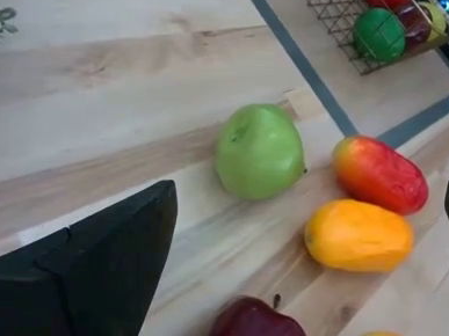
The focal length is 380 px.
Q1. With respect to the picture, does the lime at pixel (378,28) head down or up to reach the dark red apple at pixel (246,319)?
A1. down

Q2. To end up at the red fruit at pixel (381,179), does the dark red apple at pixel (246,319) have to move farther from the camera or closer to it?
A2. farther

Q3. In the image, to move the red fruit at pixel (381,179) to the lime at pixel (378,28), is the direction down or up?
A3. up

